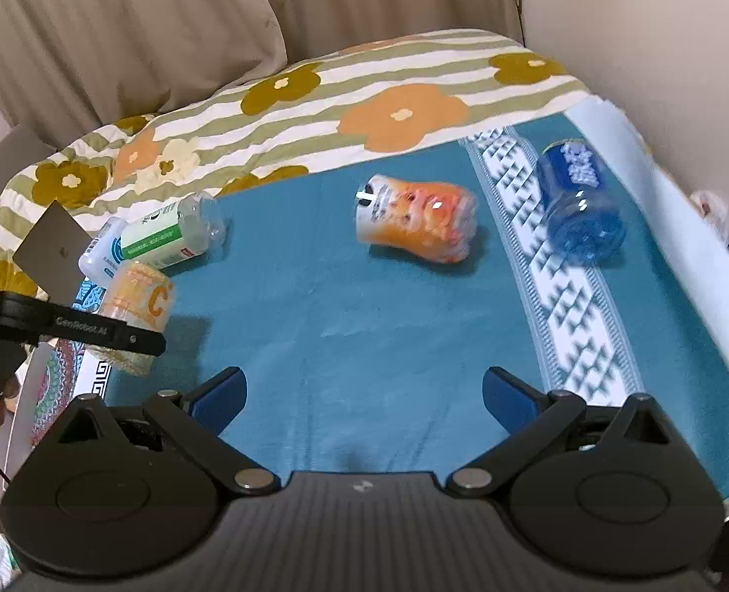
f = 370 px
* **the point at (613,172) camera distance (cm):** 29.8
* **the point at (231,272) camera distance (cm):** 34.5
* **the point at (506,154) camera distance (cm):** 34.7
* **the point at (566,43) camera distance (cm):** 82.1
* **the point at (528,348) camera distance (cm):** 23.7
